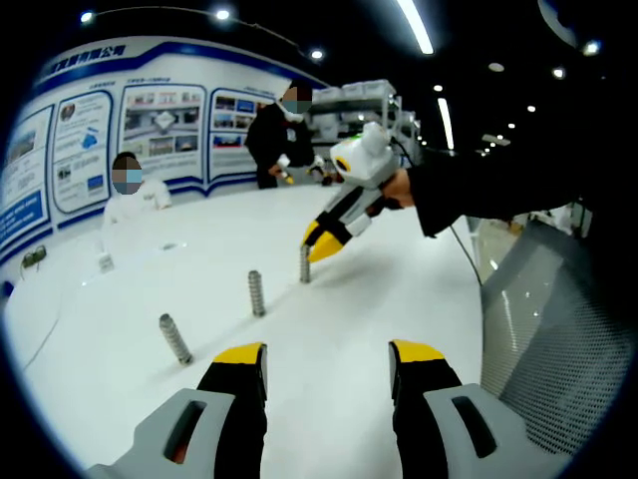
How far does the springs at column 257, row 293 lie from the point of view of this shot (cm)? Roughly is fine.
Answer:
23 centimeters
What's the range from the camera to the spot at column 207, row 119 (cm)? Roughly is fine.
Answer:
169 centimeters
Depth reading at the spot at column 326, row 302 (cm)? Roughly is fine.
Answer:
27 centimeters
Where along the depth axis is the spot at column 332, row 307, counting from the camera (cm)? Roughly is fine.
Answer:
26 centimeters
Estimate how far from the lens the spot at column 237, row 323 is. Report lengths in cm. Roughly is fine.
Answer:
22 centimeters
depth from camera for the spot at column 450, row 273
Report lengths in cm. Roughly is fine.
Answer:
34 centimeters
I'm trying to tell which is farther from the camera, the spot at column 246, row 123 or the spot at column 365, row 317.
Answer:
The spot at column 246, row 123
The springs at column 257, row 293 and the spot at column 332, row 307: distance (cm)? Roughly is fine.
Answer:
9 centimeters
